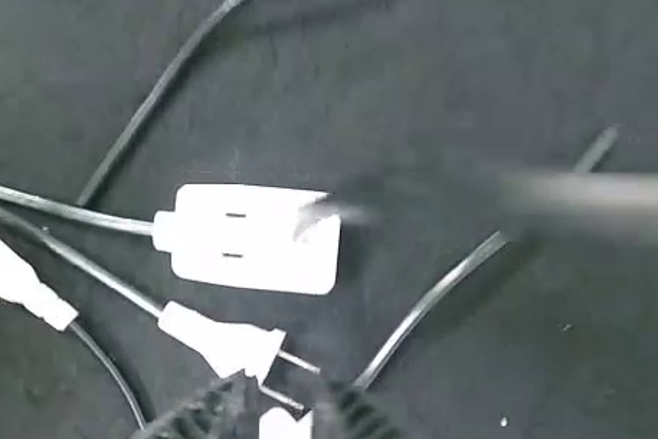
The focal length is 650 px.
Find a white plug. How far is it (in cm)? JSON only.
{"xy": [226, 235], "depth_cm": 20.1}
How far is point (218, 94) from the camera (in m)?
0.208
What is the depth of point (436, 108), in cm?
20.9
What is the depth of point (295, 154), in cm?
20.9
